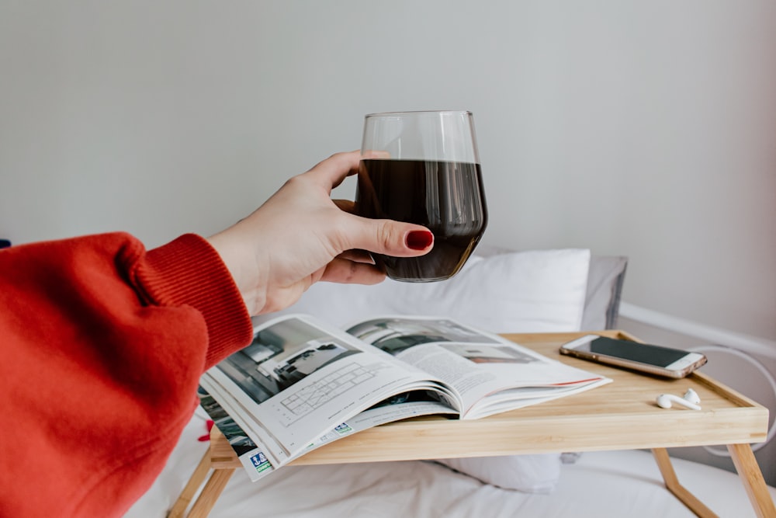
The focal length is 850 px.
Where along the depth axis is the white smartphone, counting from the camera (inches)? 32.0
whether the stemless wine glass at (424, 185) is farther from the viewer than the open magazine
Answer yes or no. no
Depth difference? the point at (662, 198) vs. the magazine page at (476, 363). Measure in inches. 13.2
